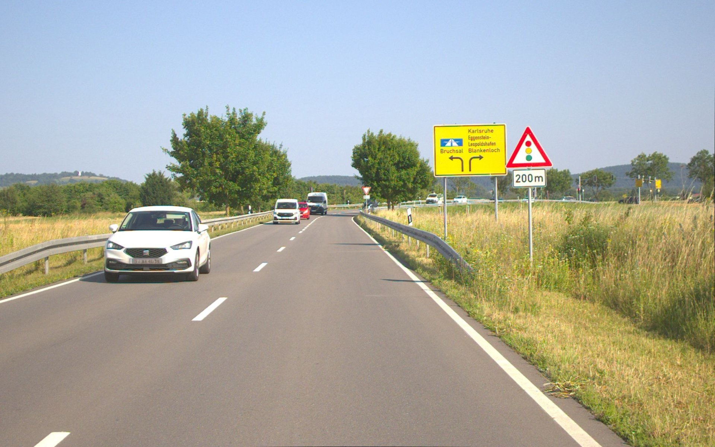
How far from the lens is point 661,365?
39.0 feet

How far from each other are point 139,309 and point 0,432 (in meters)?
9.60

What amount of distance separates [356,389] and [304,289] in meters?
11.6

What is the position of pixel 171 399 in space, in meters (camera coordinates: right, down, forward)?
(-1.43, 1.39, 9.94)

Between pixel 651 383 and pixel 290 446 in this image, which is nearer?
pixel 290 446

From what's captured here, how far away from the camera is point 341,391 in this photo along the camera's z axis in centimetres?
1035

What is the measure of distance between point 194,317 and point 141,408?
7412mm

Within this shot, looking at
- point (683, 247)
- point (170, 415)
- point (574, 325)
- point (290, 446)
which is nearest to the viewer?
point (290, 446)

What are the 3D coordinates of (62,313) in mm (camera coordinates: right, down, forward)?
(-4028, 1287, 17522)

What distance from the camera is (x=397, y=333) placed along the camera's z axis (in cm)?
1497

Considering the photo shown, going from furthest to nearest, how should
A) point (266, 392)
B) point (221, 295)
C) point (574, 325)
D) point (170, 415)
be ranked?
point (221, 295) > point (574, 325) > point (266, 392) > point (170, 415)

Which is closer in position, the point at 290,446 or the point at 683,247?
the point at 290,446

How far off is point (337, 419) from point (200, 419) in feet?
3.20

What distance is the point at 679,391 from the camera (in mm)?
10137

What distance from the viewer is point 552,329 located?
14641 millimetres

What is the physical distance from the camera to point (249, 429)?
8.62 meters

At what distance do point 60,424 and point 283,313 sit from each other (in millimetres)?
8841

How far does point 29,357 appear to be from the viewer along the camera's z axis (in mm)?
12514

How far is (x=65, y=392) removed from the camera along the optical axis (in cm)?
1025

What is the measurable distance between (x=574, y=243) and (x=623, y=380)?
16.0m

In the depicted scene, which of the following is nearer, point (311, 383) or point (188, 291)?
point (311, 383)

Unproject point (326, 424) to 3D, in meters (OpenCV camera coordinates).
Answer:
(-0.20, 1.42, 8.86)

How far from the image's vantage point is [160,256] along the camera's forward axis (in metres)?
25.2
